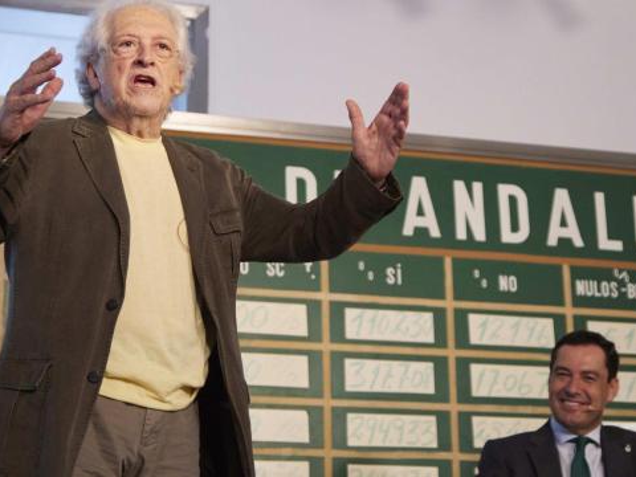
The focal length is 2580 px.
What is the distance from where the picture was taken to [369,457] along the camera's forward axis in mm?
7746

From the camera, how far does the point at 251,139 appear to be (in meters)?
7.98

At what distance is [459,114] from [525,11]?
0.59 metres

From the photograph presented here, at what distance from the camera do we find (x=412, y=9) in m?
8.95

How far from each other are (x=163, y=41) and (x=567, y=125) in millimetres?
4584

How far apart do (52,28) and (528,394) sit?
6.35 feet

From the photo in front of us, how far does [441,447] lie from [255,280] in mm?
792

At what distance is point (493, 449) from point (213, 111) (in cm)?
156

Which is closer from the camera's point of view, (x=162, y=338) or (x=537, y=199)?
(x=162, y=338)

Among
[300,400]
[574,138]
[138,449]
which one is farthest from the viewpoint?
[574,138]

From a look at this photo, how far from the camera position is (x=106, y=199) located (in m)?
4.12

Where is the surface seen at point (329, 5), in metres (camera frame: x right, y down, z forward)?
(0.04, -0.79, 8.73)

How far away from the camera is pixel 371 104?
8.65 m

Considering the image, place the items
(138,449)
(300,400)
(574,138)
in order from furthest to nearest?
1. (574,138)
2. (300,400)
3. (138,449)

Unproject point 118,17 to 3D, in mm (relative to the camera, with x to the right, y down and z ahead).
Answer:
(-363, -402, 4699)

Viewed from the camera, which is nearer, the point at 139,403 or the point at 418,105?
the point at 139,403

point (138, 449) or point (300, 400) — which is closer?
point (138, 449)

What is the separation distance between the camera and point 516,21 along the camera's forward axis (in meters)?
9.20

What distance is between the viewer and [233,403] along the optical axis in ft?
13.4

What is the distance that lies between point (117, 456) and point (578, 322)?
465cm

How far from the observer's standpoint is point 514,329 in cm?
825

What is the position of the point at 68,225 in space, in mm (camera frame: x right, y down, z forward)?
(-397, -20, 4101)

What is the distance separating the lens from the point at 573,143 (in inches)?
357
